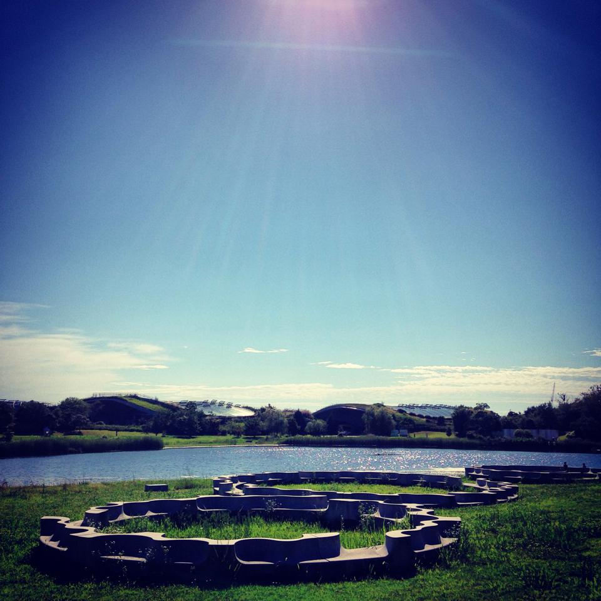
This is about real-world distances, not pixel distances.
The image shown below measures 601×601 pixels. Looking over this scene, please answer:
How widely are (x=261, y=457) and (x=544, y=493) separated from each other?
55.5m

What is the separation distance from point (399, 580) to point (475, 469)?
27089 mm

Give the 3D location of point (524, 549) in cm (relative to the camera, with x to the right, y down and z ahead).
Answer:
(579, 646, 1311)

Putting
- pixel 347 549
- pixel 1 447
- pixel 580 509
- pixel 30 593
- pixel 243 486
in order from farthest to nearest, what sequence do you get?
1. pixel 1 447
2. pixel 243 486
3. pixel 580 509
4. pixel 347 549
5. pixel 30 593

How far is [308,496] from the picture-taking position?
19078mm

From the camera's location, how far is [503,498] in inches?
908

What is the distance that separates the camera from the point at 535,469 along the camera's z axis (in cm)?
3638

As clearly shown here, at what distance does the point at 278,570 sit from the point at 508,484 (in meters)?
19.7

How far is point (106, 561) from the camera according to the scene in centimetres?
1177

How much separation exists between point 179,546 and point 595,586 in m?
8.87

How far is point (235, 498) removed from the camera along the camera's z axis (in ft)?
63.0

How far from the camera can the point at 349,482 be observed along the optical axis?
102ft

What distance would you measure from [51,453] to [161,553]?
204 ft

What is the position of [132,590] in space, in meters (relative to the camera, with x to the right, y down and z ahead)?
(-3.53, 6.09, 10.62)

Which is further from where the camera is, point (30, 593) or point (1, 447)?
point (1, 447)

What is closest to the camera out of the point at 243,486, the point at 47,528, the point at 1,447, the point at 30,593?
the point at 30,593

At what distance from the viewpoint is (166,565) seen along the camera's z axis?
11594 mm

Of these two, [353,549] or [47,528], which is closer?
[353,549]

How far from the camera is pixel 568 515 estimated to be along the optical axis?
55.8ft

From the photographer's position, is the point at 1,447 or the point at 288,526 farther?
the point at 1,447

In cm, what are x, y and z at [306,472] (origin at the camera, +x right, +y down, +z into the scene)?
(38, 1115, 3275)

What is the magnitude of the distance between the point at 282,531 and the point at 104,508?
6.21 meters

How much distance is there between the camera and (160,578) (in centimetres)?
1134
